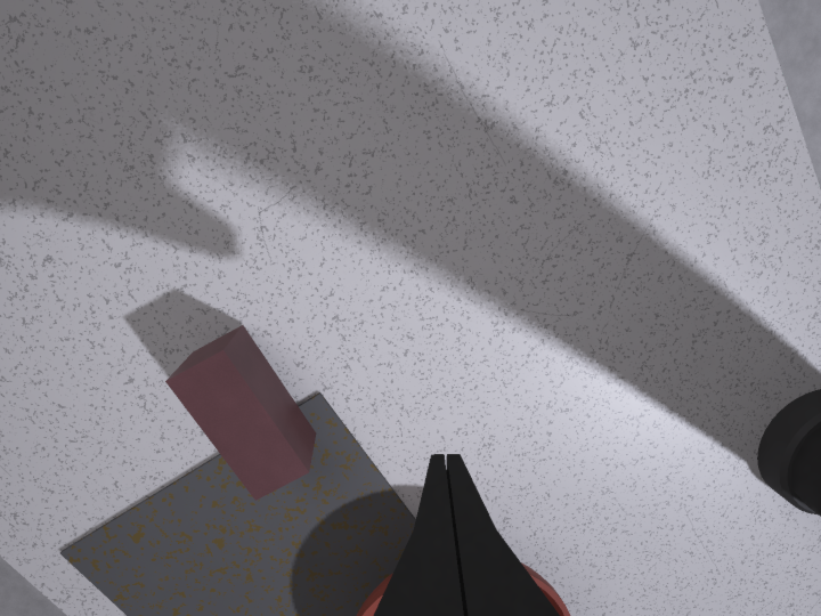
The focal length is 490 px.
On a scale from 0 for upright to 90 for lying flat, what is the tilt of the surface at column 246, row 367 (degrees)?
0
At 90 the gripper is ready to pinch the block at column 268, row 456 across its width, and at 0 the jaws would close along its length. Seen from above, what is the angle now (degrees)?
63
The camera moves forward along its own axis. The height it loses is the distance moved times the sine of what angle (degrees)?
73
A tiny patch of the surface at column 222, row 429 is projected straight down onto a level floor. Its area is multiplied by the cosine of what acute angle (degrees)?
0
